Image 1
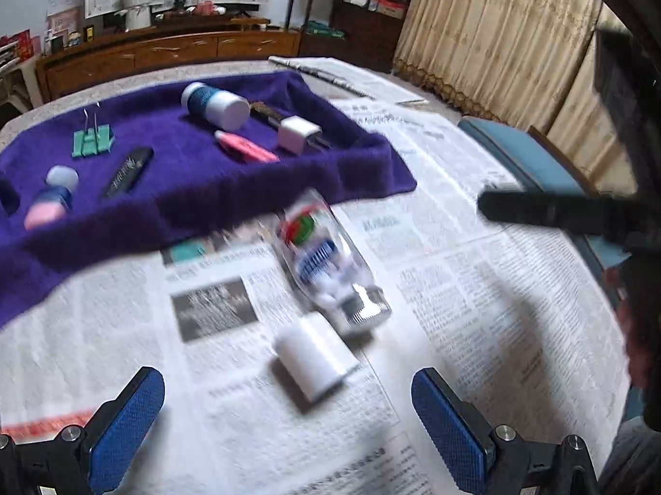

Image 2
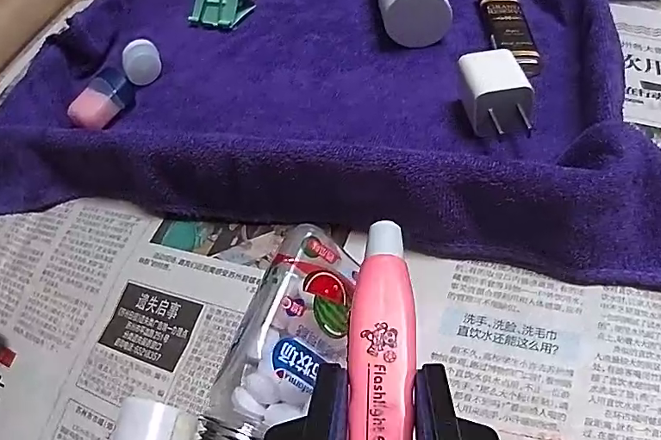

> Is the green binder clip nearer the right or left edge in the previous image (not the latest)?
Left.
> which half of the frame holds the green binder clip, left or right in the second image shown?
Left.
